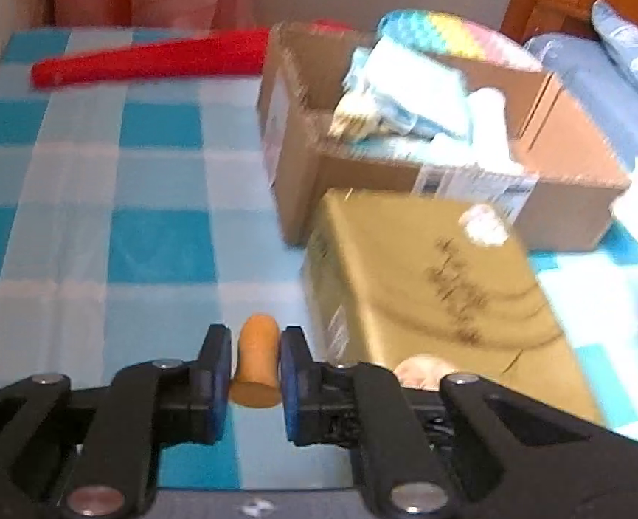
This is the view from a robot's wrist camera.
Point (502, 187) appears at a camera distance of 0.291 metres.
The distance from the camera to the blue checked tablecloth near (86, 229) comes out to 0.278 metres.
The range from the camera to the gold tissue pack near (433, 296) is 0.213 metres.
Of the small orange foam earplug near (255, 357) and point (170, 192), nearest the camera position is the small orange foam earplug near (255, 357).
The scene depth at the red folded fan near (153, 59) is 0.391 metres.
